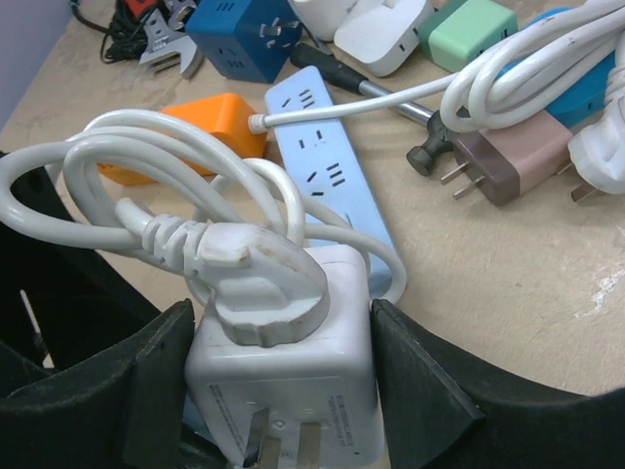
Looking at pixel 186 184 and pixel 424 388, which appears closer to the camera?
pixel 424 388

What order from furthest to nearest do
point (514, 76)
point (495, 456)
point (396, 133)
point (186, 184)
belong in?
point (396, 133) → point (514, 76) → point (186, 184) → point (495, 456)

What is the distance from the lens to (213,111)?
0.967 ft

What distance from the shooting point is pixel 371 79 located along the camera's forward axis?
0.317 meters

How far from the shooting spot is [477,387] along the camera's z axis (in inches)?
3.05

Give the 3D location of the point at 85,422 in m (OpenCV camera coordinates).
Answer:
(-0.036, 0.030, 0.066)

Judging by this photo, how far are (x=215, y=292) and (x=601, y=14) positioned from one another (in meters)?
0.224

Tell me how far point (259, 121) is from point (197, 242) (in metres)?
0.196

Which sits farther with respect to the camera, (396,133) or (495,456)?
(396,133)

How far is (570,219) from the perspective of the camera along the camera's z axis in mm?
225

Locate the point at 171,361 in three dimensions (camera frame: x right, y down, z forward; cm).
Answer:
(-3.8, 3.4, 11.5)

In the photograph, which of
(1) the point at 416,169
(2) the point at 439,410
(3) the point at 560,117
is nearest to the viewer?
(2) the point at 439,410

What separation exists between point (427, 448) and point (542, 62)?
0.169 meters

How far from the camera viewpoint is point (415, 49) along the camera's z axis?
310 mm

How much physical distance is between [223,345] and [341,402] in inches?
1.47

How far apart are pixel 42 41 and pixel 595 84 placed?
0.665 m

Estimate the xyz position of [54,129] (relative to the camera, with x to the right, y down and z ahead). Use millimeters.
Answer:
(-301, -122, 491)

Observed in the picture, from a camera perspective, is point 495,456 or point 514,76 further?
point 514,76

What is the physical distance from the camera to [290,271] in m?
0.116

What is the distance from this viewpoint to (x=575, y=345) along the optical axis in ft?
0.662

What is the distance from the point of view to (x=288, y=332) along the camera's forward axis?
0.393ft

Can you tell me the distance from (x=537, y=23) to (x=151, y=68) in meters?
0.366

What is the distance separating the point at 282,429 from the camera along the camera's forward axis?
132 mm
